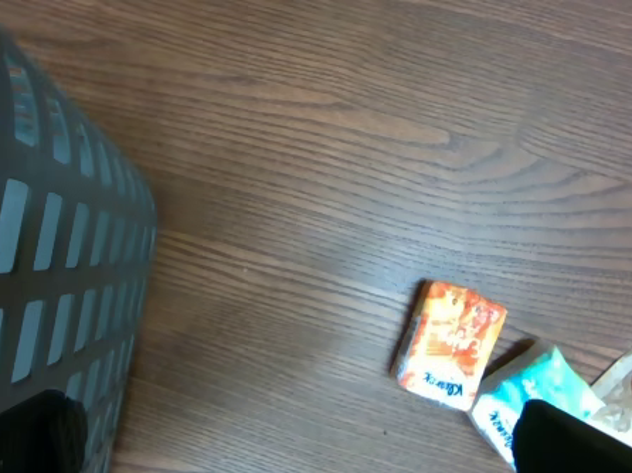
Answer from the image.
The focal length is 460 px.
<question>open gripper how much for the orange pack? I need it in mm. Number only.</question>
<answer>55</answer>
<question>Give me the depth of the orange pack. I need it in mm. Number only.</question>
<answer>305</answer>
